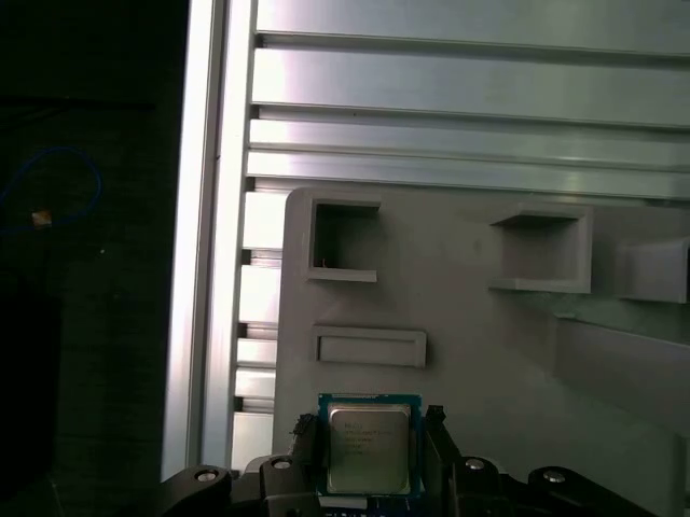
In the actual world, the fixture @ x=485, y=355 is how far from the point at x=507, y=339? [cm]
As the crow flies, the fixture @ x=485, y=355 to the point at x=507, y=339 is 1.4 cm.
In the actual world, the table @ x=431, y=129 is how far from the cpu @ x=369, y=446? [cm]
As the crow flies, the table @ x=431, y=129 to the cpu @ x=369, y=446 is 16.8 cm.
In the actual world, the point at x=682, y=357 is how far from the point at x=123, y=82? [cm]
As the crow flies, the point at x=682, y=357 to the point at x=123, y=82 is 129.2 cm.
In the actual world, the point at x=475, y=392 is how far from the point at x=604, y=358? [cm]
As the crow flies, the point at x=475, y=392 to the point at x=604, y=358 is 6.6 cm.
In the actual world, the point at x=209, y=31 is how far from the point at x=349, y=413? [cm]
As the crow flies, the point at x=209, y=31 to the point at x=349, y=413 is 21.4 cm.
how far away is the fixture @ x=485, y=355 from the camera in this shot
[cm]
The range from the camera to the fixture @ x=485, y=355 is 22.4 cm.
